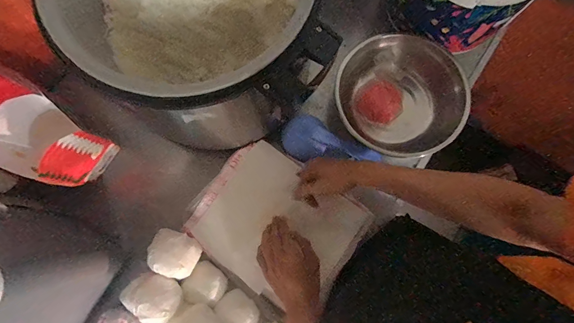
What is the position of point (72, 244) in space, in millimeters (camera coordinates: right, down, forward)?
(-370, 141, 549)

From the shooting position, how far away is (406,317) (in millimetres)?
483

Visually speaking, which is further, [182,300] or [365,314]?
[182,300]

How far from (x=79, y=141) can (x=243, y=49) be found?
1.008ft

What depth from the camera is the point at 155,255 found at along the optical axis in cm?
55.4

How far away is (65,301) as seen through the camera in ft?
1.739

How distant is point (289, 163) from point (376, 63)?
27.4 centimetres

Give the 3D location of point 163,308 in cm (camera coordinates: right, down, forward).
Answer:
(-20.5, 24.3, 53.5)

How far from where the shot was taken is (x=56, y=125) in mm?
568

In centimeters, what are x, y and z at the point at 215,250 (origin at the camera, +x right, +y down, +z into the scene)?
(-14.0, 17.2, 62.5)

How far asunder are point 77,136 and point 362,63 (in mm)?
545

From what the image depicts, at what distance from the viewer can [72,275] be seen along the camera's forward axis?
0.543 meters

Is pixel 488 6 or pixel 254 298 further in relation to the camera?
pixel 254 298

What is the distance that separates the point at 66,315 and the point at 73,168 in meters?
0.242

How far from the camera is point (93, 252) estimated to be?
0.571 meters

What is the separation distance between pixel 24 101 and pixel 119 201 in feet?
0.755

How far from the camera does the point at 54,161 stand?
20.26 inches

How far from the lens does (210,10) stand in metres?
0.498

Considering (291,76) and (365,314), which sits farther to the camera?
(291,76)

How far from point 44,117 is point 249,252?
44.0 cm

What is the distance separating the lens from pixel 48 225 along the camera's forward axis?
52.6cm
